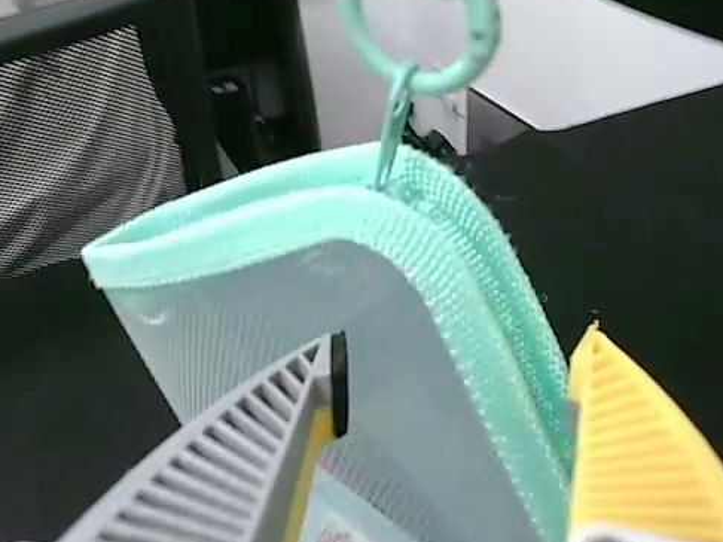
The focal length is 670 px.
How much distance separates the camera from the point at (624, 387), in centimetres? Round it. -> The point at (624, 387) lies at roughly 11cm from the camera.
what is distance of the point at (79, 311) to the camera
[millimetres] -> The distance between the lens and the point at (79, 311) is 552mm.
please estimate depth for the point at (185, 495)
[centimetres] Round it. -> The range from the camera to the point at (185, 495) is 9cm.
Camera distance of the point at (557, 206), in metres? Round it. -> The depth of the point at (557, 206) is 0.52m.
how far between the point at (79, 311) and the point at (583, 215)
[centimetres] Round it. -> The real-world distance between the point at (79, 311) and the point at (583, 215) is approximately 40cm.
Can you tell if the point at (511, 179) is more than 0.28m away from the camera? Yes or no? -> Yes
